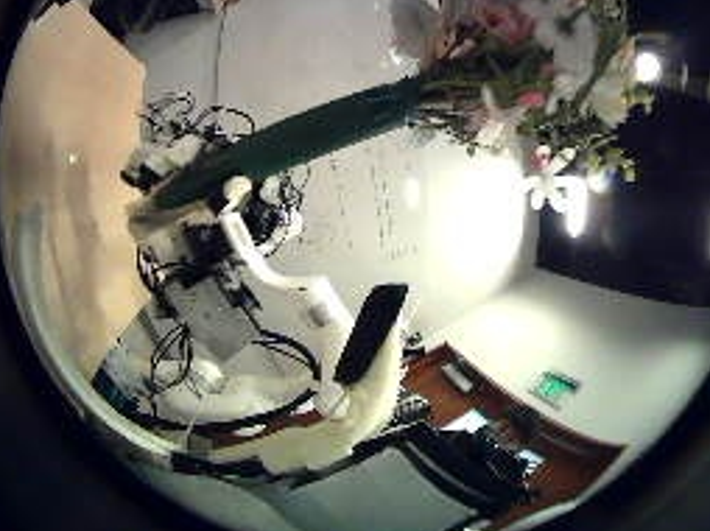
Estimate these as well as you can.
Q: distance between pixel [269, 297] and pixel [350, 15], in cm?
182.4 cm
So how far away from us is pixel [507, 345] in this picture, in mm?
1562 mm
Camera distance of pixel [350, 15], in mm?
664 mm
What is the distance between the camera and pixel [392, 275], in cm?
145.6 cm
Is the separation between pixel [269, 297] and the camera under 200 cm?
yes
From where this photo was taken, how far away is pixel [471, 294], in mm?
1812 mm
